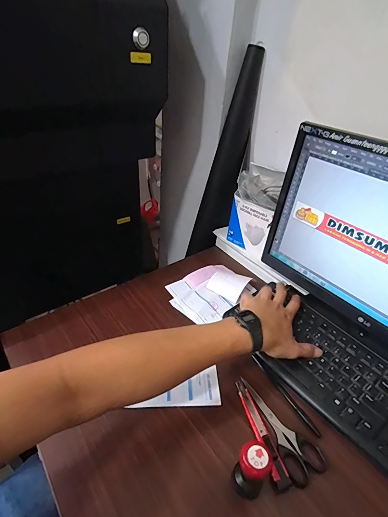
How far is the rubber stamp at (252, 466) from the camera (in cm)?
34.3
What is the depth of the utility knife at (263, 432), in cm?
41.4
